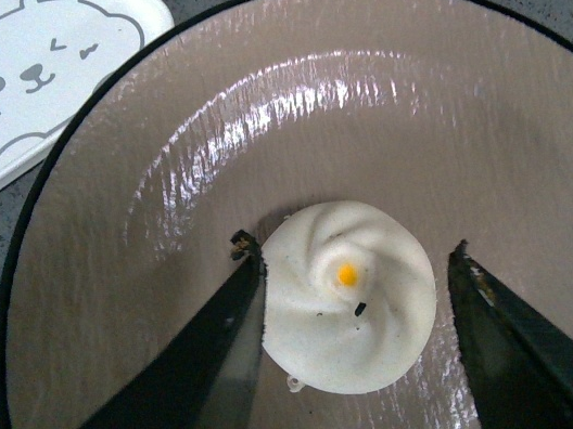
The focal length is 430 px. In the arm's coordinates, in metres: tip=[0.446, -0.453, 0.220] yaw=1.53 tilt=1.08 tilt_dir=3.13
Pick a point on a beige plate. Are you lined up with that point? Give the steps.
Beige plate: pixel (423, 104)
Where the gripper would land if it went straight down: (347, 298)
Offset right in the picture ≈ 0.032 m
Offset up in the picture ≈ 0.077 m
Picture right, in the arm's axes = (cos(yaw), sin(yaw)) = (cos(1.53), sin(1.53)) = (0.041, 0.999)
Picture up, in the arm's axes = (-sin(yaw), cos(yaw)) = (-0.999, 0.041)
Move = offset right × picture right + offset up × picture up = 0.032 × (0.041, 0.999) + 0.077 × (-0.999, 0.041) = (-0.076, 0.035) m
Goal = tip + move = (0.446, -0.453) + (-0.076, 0.035) = (0.370, -0.418) m
Length of the move = √((-0.076)² + 0.035²) = 0.084 m
Lined up (within 0.02 m)? 0.084 ≥ 0.02, so no
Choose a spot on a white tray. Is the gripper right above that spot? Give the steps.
White tray: pixel (59, 12)
Where the gripper would land if it went straight down: (347, 298)
Offset right in the picture ≈ -0.152 m
Offset up in the picture ≈ 0.163 m
Picture right, in the arm's axes = (cos(yaw), sin(yaw)) = (cos(1.53), sin(1.53)) = (0.041, 0.999)
Picture up, in the arm's axes = (-sin(yaw), cos(yaw)) = (-0.999, 0.041)
Move = offset right × picture right + offset up × picture up = -0.152 × (0.041, 0.999) + 0.163 × (-0.999, 0.041) = (-0.169, -0.145) m
Goal = tip + move = (0.446, -0.453) + (-0.169, -0.145) = (0.277, -0.598) m
Length of the move = √((-0.169)² + (-0.145)²) = 0.223 m
Lined up (within 0.02 m)? 0.223 ≥ 0.02, so no
